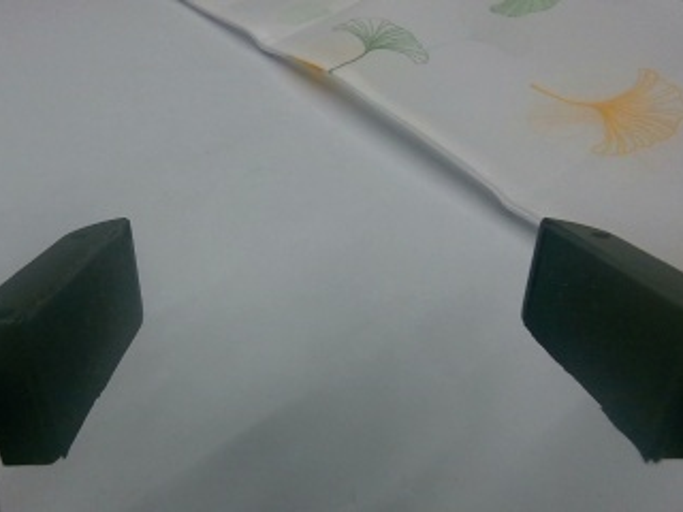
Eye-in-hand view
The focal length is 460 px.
From the camera, how far is the white sheet at (203, 214) in metres? Write "none" for anything that's not in the picture.
0.178
Find the depth of the spot at pixel (244, 133). I need it in metres.
0.217
Relative to the camera, is the spot at pixel (662, 150) nearer than the spot at pixel (594, 455)?
no
